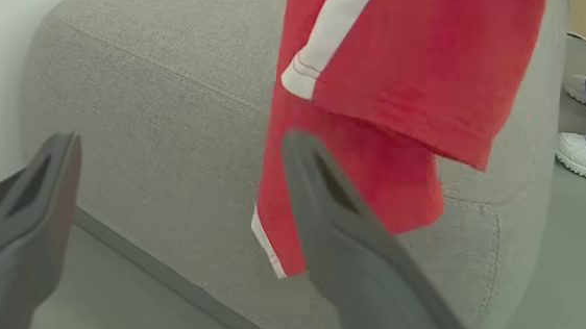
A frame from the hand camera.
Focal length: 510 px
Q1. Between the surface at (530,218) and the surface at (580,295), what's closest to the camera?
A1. The surface at (530,218) is nearer.

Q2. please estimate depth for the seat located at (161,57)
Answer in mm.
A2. It's roughly 481mm from the lens.

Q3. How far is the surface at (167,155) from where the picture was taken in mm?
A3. The camera is 490mm from the surface at (167,155).

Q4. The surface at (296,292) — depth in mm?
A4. Around 493mm.

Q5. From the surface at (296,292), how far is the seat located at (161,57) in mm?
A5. Estimated: 250mm.

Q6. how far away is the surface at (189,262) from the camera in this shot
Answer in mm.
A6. It's 540mm away.

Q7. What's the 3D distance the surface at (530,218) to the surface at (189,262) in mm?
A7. Roughly 310mm.

